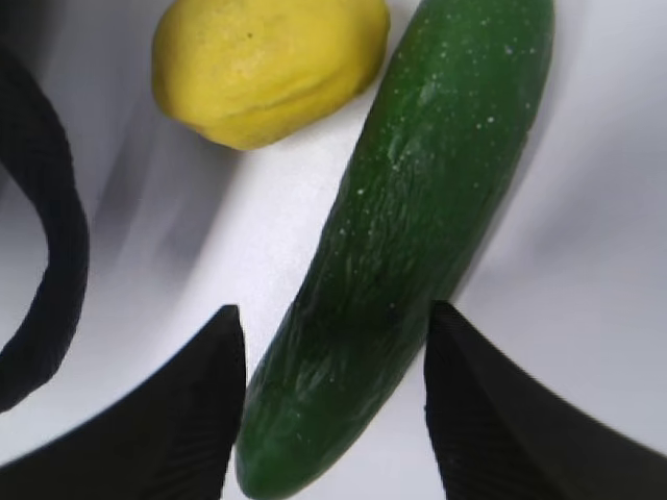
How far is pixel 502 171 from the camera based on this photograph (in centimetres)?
13.1

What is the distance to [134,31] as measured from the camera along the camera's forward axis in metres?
0.181

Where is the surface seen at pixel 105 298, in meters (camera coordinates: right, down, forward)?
(-0.091, 0.027, 0.204)

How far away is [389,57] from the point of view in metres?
0.153

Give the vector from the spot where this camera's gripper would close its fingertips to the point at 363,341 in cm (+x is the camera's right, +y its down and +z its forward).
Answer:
(0.9, 0.5, 1.9)

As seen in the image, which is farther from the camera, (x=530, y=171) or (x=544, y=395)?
(x=530, y=171)

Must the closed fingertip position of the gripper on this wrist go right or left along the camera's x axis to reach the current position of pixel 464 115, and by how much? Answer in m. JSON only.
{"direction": "right", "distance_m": 0.032}

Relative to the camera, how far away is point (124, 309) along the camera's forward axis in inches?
7.97

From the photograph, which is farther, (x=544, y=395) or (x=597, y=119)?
(x=597, y=119)

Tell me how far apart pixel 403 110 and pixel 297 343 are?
70 millimetres

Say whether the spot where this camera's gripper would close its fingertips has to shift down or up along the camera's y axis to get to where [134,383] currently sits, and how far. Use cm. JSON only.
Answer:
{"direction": "down", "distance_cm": 3.6}

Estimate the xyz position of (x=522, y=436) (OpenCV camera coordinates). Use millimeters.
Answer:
(25, 27, 68)

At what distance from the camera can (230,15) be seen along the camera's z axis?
0.414 feet

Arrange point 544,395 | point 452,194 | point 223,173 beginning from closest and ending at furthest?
point 544,395 < point 452,194 < point 223,173

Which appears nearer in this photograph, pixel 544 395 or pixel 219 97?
pixel 544 395

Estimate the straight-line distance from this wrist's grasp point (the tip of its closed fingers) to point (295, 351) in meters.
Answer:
0.028

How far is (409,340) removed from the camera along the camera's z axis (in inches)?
5.64

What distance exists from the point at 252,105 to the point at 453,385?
0.280ft

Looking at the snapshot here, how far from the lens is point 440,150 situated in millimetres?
126

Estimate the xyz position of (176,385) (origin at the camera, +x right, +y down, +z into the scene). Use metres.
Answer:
(-0.025, 0.025, 0.082)

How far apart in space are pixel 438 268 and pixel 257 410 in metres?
0.070

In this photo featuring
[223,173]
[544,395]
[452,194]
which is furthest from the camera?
[223,173]

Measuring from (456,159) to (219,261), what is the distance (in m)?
0.099

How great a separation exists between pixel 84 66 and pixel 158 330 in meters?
0.102

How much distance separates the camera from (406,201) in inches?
5.09

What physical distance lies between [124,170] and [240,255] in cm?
5.5

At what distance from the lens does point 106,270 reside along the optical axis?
0.202 m
